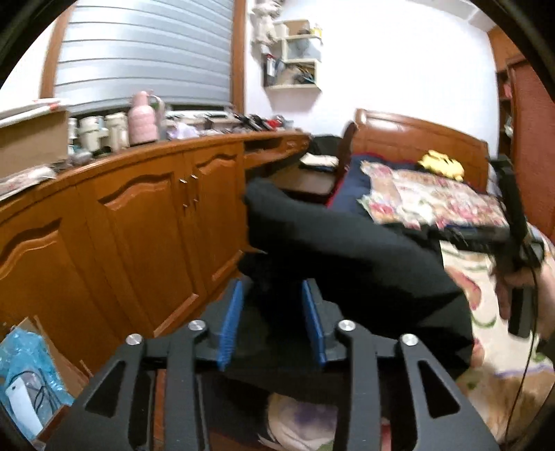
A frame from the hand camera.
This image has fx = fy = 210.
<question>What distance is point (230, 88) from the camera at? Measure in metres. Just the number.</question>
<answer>1.43</answer>
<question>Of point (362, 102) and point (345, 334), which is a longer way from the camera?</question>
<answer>point (362, 102)</answer>
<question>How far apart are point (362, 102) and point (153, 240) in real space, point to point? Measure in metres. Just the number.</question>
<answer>2.01</answer>
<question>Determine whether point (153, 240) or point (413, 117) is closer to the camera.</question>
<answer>point (153, 240)</answer>
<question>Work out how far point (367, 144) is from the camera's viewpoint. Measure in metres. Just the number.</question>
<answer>1.68</answer>
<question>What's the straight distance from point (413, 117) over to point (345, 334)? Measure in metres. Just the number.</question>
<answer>2.19</answer>
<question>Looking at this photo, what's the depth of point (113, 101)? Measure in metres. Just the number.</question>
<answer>0.68</answer>
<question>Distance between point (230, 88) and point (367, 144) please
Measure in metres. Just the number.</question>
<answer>1.27</answer>
